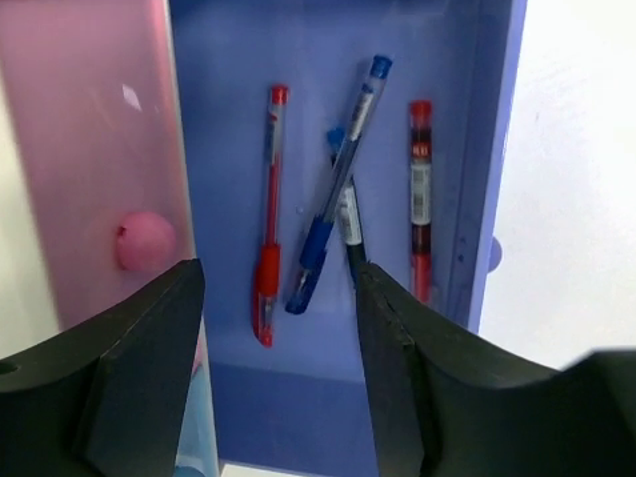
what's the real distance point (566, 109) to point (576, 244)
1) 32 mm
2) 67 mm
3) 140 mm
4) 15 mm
2)
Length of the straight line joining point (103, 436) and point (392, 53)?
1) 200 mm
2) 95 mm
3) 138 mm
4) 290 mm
1)
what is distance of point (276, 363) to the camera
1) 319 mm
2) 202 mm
1)
